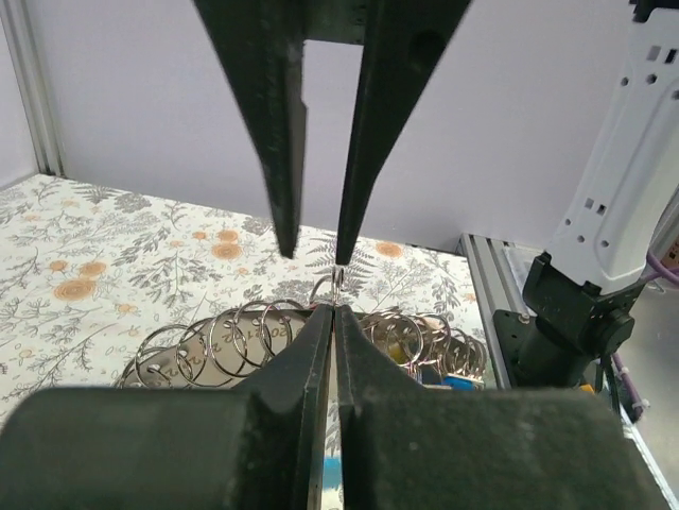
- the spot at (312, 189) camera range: 702 mm.
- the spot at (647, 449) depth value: 384 mm.
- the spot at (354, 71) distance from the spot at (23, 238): 498 mm.
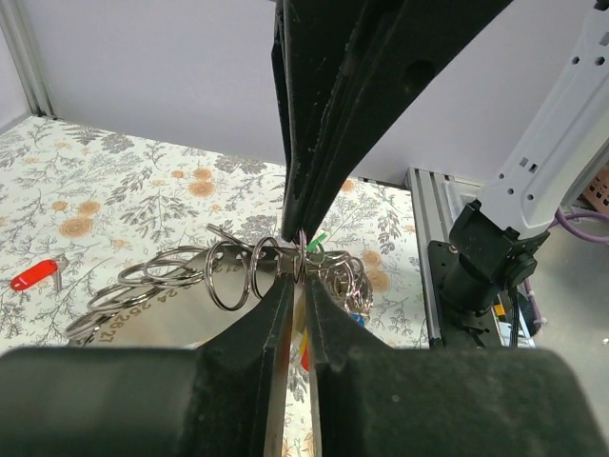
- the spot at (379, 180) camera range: 752 mm.
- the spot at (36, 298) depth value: 402 mm.
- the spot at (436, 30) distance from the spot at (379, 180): 684 mm.
